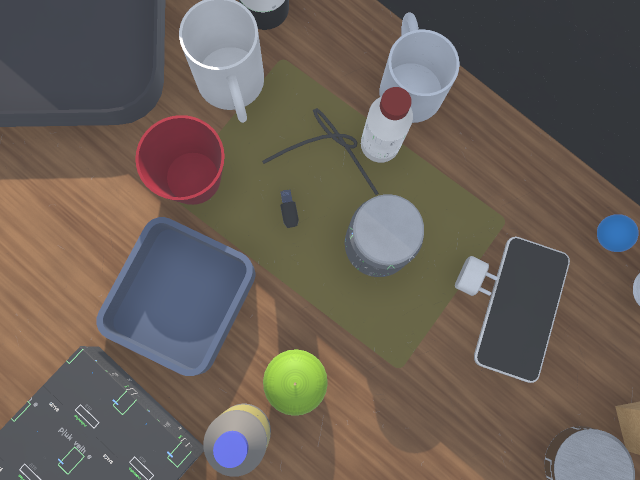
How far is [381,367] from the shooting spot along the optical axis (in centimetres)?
68.9

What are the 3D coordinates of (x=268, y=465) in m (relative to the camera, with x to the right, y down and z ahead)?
(-0.056, 0.243, 0.667)

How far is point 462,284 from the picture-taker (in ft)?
2.246

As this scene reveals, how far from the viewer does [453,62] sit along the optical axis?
68.3 centimetres

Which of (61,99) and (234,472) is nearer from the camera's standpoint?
(234,472)

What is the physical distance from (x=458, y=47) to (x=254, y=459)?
3.388 feet

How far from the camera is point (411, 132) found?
0.738 m

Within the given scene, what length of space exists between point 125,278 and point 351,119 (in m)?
0.317

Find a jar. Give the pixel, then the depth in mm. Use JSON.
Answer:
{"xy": [384, 235], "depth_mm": 618}

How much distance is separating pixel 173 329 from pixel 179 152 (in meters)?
0.202

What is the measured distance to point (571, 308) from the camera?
0.707m

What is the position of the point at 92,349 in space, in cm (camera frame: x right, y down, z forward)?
(-23.9, 11.5, 65.1)

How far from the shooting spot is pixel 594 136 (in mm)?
1243

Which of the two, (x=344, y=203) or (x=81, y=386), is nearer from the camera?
(x=81, y=386)

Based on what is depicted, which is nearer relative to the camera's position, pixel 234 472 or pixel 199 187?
pixel 234 472

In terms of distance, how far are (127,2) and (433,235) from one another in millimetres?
465

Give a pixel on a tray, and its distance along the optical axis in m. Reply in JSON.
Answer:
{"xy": [176, 297], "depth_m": 0.693}

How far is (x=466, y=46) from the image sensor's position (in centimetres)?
129.9

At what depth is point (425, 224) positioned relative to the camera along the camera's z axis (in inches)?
28.30
